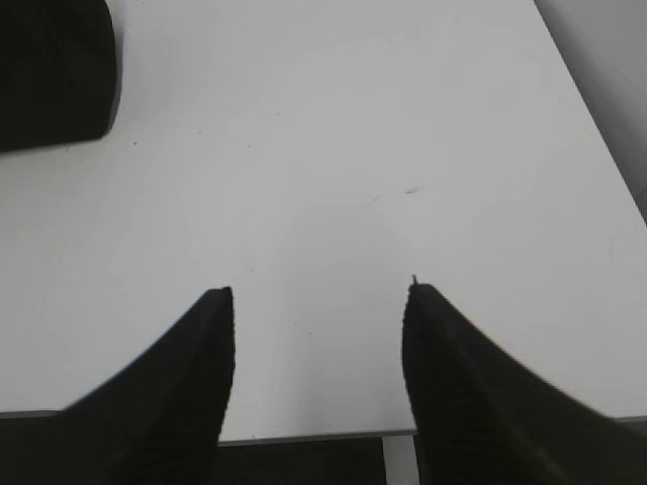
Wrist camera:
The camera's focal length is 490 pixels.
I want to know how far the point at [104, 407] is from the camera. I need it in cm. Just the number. 7.1
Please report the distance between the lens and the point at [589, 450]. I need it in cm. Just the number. 6.0
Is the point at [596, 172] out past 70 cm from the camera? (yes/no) No.
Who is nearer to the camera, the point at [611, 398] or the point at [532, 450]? point at [532, 450]
